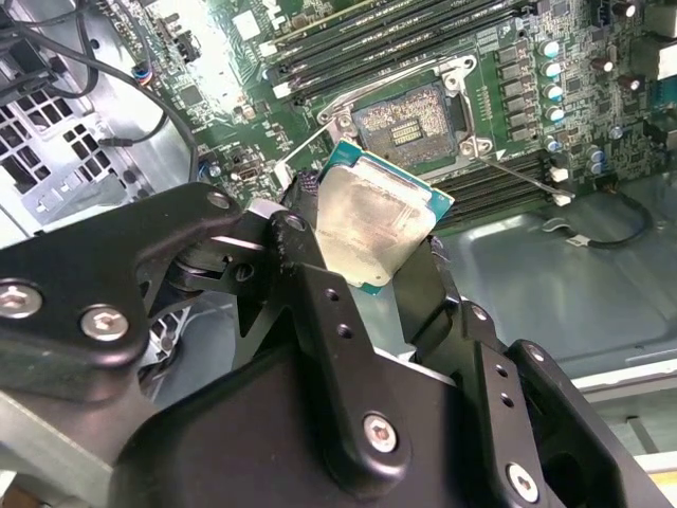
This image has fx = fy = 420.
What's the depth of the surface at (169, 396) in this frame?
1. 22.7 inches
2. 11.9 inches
2
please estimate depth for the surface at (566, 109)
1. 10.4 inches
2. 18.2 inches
1
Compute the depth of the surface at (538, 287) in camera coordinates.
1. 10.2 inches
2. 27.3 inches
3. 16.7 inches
1
